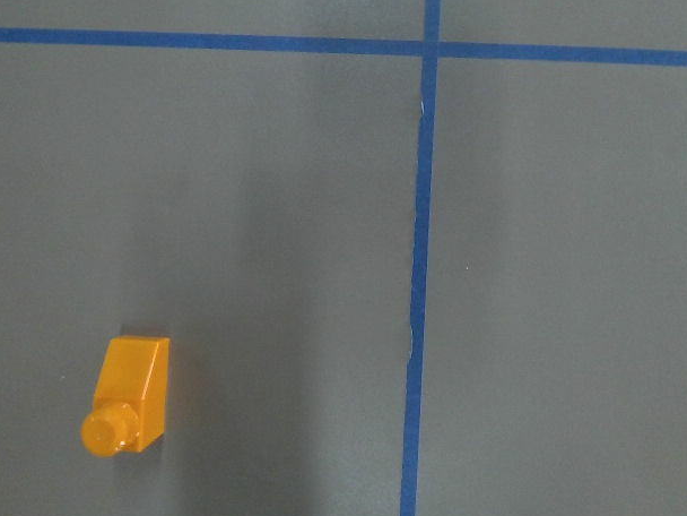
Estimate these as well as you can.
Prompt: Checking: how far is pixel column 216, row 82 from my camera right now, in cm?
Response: Around 34.8 cm.

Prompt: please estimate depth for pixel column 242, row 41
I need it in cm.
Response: Around 34.8 cm.

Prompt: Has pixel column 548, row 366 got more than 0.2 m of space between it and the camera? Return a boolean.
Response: True

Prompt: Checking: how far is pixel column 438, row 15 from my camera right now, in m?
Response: Around 0.345 m.

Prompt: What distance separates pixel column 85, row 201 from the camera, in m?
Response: Around 0.349 m.

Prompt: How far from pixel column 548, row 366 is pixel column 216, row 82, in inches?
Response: Around 11.3 in.

